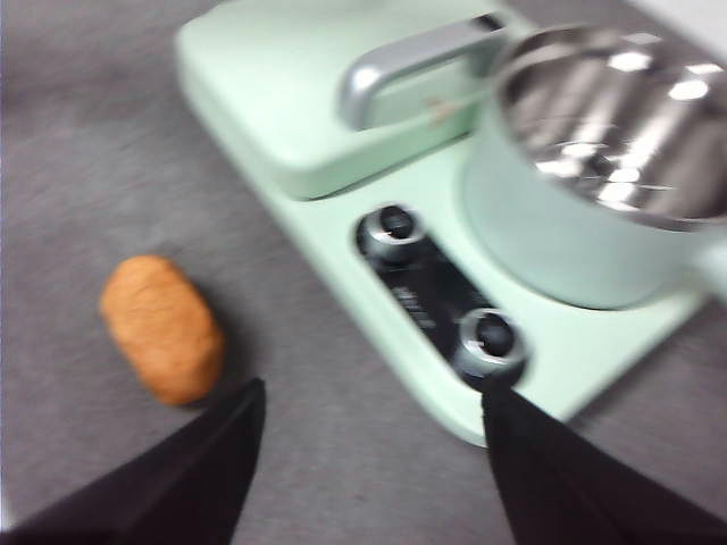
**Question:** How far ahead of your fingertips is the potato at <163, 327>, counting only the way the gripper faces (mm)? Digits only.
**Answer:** 149

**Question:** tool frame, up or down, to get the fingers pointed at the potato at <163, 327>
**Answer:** down

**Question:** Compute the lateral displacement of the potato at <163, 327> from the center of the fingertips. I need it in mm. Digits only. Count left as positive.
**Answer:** 116

